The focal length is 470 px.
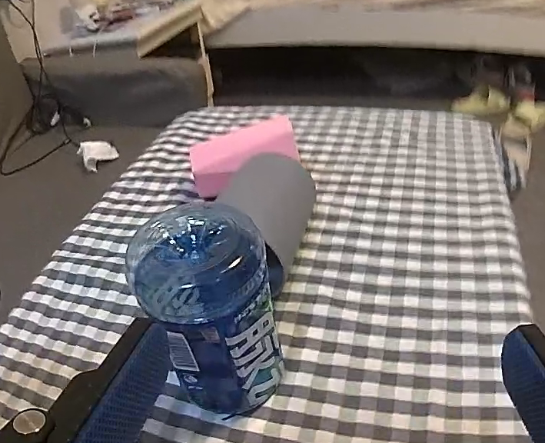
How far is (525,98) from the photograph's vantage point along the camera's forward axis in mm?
1560

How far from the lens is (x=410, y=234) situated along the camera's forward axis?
373 millimetres

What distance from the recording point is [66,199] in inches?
34.87

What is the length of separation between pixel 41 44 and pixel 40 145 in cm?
47.4

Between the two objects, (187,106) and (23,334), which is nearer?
(23,334)

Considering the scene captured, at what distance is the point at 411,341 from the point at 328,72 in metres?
1.92

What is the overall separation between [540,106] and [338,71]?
2.997 feet

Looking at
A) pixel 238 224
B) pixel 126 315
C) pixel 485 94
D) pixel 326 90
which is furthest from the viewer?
pixel 326 90

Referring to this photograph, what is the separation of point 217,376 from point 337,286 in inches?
5.08

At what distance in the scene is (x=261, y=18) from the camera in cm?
165.5

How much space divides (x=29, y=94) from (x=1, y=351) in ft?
3.41

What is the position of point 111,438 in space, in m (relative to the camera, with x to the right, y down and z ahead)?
(-0.033, 0.043, 0.083)

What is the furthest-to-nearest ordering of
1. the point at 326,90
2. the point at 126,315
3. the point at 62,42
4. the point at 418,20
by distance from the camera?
the point at 326,90 → the point at 418,20 → the point at 62,42 → the point at 126,315

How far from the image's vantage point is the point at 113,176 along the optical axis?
36.46 inches

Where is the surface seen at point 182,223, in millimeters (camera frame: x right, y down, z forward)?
(-47, 1, 244)

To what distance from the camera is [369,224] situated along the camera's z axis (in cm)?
39.3

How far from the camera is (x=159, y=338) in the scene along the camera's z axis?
11.2 cm

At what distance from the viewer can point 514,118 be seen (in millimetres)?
1503

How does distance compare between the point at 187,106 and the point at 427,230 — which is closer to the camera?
the point at 427,230

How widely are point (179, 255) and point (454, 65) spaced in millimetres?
1980

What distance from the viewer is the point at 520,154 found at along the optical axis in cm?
131.0

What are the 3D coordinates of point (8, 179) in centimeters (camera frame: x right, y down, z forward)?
(-63.0, -8.9, 99.5)

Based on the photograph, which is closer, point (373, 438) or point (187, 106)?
point (373, 438)
